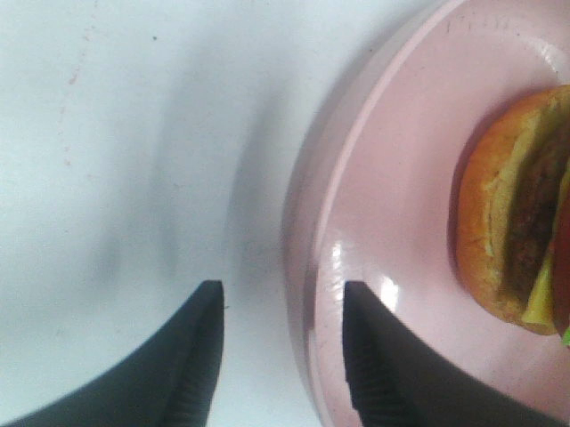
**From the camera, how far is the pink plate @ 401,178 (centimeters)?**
17.6cm.

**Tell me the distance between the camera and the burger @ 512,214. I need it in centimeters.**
16.5cm.

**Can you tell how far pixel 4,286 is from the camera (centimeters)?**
11.8cm.

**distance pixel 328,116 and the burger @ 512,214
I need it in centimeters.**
7.7cm.

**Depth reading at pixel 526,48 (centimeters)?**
19.2cm.

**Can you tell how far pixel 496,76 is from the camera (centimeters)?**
18.7cm.

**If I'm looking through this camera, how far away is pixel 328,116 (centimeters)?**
16.0cm.

